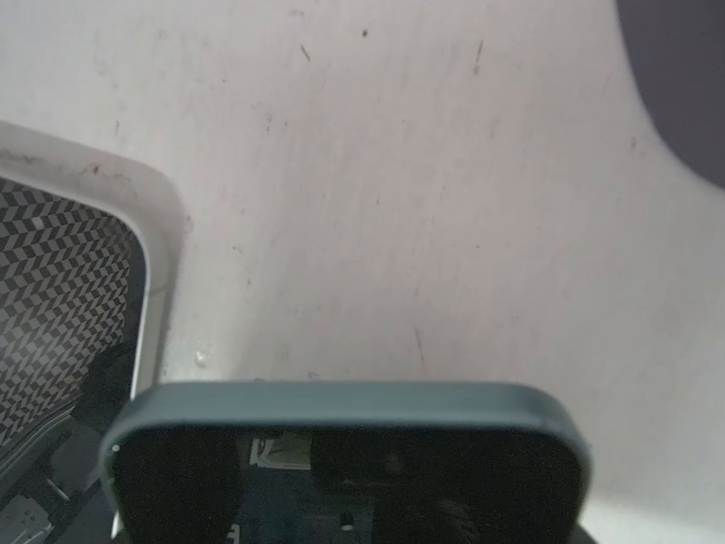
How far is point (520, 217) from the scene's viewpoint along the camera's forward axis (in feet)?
0.301

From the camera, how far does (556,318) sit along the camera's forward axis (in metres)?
0.095

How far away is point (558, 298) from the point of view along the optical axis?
0.095 meters

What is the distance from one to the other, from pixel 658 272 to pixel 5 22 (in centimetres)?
15.5

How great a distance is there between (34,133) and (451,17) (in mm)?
98

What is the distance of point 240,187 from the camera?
0.093 metres

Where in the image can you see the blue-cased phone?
[348,499]

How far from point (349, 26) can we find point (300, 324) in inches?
2.49

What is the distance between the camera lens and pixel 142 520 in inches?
2.50

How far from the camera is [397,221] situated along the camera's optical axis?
93 millimetres

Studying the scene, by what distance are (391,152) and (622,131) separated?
0.047 meters

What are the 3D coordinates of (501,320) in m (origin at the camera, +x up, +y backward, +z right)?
(-0.010, -0.096, 0.032)

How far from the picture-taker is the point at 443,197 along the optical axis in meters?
0.092

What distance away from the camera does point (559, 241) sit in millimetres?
92

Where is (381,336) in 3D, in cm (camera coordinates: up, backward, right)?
(-1.5, -9.8, 0.5)
